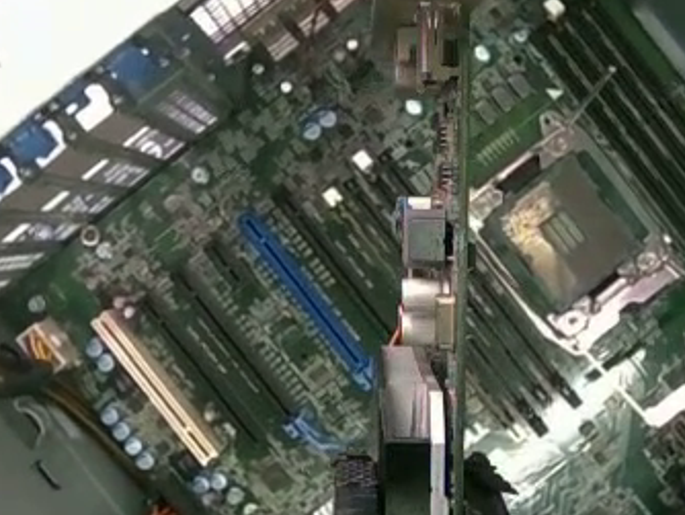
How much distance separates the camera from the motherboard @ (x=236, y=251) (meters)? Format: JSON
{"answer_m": 0.390}
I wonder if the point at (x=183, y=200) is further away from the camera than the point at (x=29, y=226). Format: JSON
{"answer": true}
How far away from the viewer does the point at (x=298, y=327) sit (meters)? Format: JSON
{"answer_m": 0.390}
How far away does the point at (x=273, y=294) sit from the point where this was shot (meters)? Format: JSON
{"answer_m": 0.390}
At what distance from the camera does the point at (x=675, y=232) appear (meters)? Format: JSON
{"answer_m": 0.381}
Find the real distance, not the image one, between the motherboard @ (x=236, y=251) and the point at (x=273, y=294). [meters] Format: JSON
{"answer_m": 0.027}
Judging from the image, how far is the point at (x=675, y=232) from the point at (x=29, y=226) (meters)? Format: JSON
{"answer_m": 0.290}
